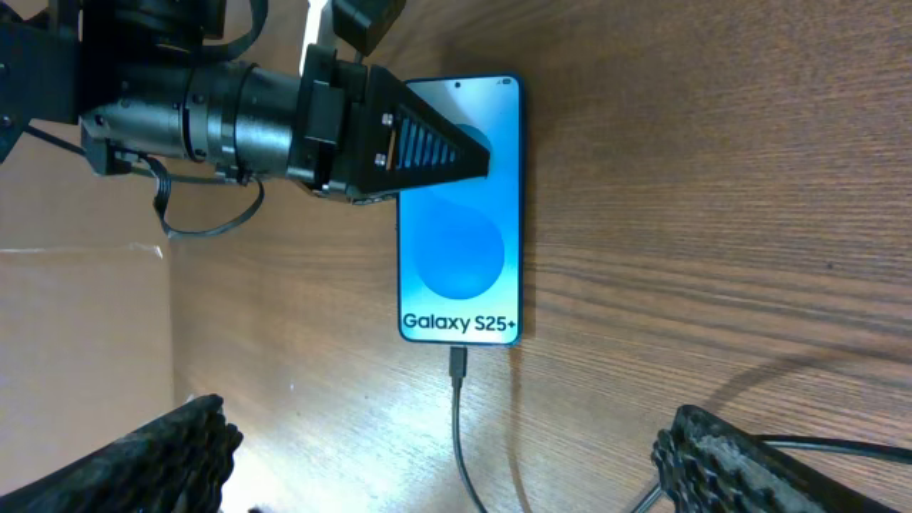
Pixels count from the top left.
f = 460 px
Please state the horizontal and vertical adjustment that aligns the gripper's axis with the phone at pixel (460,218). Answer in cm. 0.4 cm right, 2.3 cm down
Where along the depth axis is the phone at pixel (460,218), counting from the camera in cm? 27.4 cm
